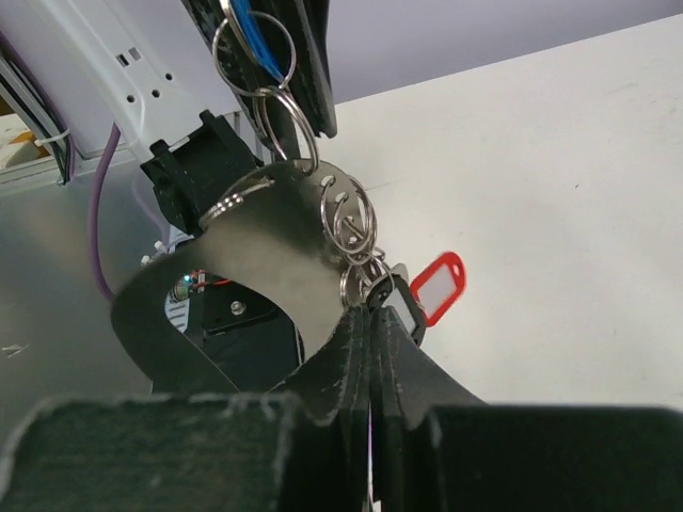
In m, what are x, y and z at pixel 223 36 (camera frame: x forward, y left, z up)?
(0.106, 0.026, 0.049)

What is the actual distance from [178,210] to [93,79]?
0.379ft

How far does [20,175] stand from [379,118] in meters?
0.556

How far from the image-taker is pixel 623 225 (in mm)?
412

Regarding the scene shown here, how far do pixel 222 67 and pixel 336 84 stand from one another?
64.2 cm

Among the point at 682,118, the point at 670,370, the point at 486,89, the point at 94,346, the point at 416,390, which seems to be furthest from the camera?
the point at 486,89

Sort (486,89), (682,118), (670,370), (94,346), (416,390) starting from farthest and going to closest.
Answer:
(486,89) > (682,118) > (94,346) > (670,370) > (416,390)

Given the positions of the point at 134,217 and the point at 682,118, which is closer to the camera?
the point at 682,118

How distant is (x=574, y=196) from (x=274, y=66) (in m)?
0.424

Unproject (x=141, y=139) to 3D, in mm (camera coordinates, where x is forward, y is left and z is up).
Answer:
(380, 159, 93)

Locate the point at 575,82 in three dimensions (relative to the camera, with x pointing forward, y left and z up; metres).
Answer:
(0.587, -0.311, 0.230)

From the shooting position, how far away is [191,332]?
0.442 metres

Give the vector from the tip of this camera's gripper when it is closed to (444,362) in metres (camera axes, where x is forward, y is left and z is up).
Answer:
(0.214, -0.072, -0.066)

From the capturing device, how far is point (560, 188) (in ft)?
1.520

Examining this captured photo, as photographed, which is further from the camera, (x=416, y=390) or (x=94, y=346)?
(x=94, y=346)

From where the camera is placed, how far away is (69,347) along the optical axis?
1.537ft

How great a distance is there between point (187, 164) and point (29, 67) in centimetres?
41.1

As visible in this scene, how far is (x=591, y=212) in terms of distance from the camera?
0.431 metres

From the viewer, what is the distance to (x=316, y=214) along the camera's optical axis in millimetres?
131

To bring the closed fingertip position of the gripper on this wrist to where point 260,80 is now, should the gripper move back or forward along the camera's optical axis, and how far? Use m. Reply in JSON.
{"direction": "back", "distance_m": 0.037}

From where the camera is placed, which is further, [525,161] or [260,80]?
[525,161]

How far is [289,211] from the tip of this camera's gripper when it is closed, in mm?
44

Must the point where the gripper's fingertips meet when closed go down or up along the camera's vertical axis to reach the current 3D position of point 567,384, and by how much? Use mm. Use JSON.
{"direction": "down", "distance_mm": 76}

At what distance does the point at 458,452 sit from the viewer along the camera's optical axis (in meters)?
0.030

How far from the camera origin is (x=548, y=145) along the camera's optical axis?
51.3cm

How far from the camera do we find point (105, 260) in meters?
0.549

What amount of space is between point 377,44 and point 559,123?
0.296 metres
